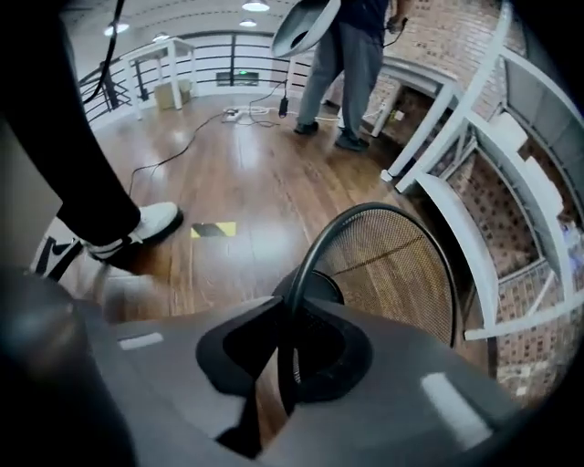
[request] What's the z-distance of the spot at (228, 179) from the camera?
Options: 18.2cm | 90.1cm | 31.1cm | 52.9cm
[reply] 52.9cm
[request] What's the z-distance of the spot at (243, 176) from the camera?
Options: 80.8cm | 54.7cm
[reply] 54.7cm
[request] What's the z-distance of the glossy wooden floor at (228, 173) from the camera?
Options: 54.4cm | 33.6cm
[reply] 54.4cm
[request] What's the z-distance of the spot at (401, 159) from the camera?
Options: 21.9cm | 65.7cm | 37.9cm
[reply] 65.7cm
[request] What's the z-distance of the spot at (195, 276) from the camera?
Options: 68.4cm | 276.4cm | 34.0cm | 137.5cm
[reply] 34.0cm
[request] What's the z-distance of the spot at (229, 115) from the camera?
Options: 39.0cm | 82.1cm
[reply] 82.1cm
